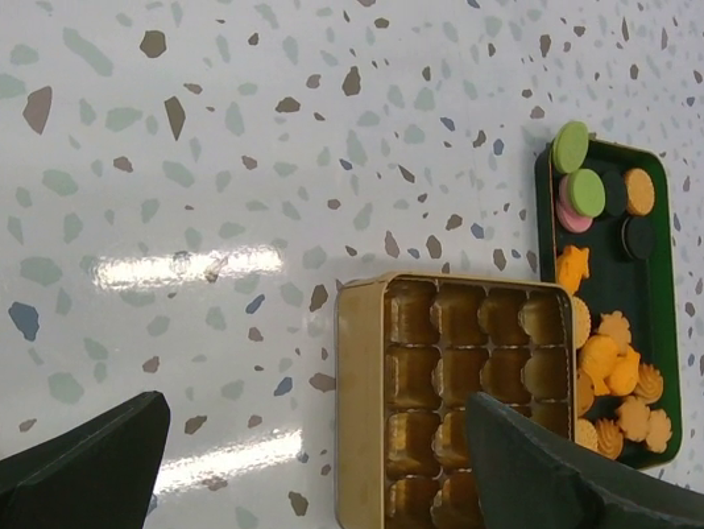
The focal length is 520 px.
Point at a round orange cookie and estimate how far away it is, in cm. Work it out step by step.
Position in the image: (633, 413)
Opposite edges: (632, 396), (632, 439)
Size in the image = 439 - 396 = 43 px
True size: about 4.1 cm
Distance from the camera = focal length * true size / size in the image = 520 * 4.1 / 43 = 49.6 cm
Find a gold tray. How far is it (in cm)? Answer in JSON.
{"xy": [426, 341], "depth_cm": 35.2}
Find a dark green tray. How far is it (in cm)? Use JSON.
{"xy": [637, 288], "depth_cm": 53.1}
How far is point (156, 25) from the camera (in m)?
0.313
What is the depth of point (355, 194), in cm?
37.5
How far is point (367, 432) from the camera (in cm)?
32.0
